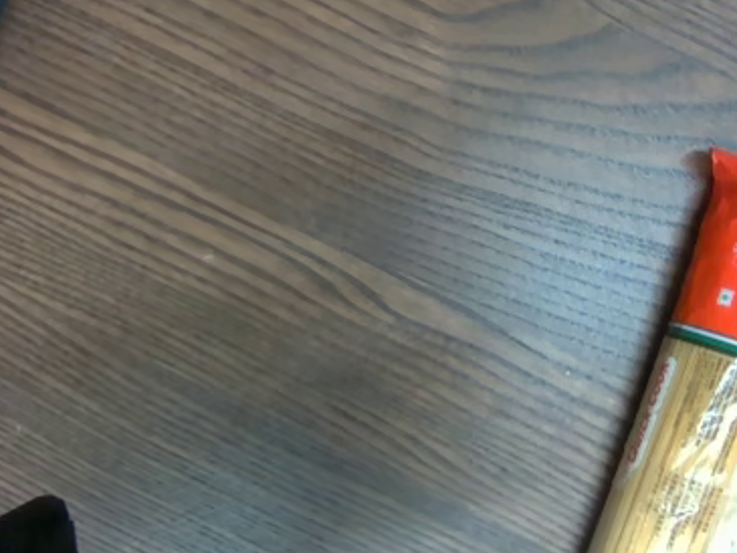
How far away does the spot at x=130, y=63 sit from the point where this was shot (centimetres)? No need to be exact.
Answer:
About 26 centimetres
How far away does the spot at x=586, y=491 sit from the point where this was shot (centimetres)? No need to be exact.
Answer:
About 25 centimetres
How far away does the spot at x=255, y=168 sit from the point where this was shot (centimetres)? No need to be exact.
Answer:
About 26 centimetres
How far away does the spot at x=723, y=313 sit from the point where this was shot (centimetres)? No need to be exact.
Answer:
About 22 centimetres
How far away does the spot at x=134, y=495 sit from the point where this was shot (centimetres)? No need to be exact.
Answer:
About 26 centimetres
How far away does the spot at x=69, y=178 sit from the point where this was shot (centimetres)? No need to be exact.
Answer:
About 26 centimetres
